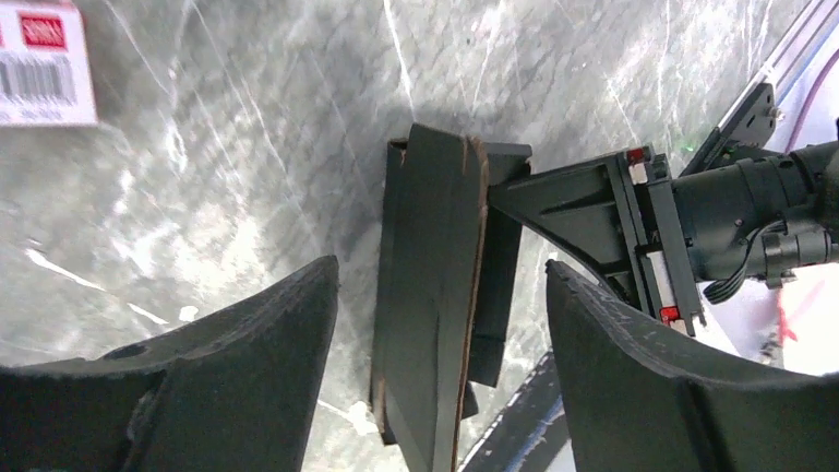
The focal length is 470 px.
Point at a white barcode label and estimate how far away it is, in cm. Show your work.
Pixel: (39, 63)
Edges: (49, 3), (49, 126)
Size in the image = 126 - 3 = 123 px
Real size ≈ 3.8 cm
Depth = focal length * real size / size in the image = 470 * 3.8 / 123 = 14.5 cm
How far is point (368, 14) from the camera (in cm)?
22.1
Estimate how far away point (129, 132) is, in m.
0.180
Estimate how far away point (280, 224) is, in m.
0.227
